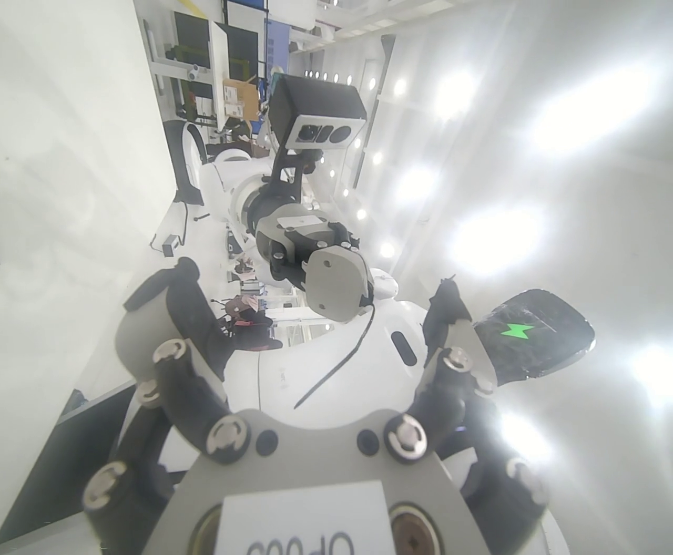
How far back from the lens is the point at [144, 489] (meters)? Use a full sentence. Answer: Measured from the camera, the point at [144, 489] is 0.060 meters away.
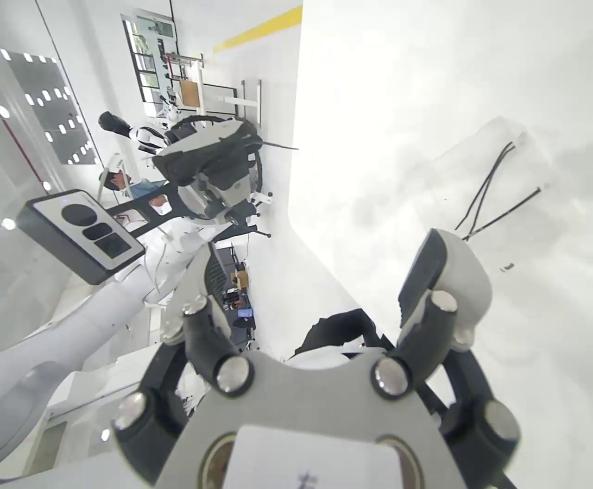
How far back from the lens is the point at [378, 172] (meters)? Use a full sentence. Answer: Measured from the camera, the point at [378, 172] is 0.296 meters away.
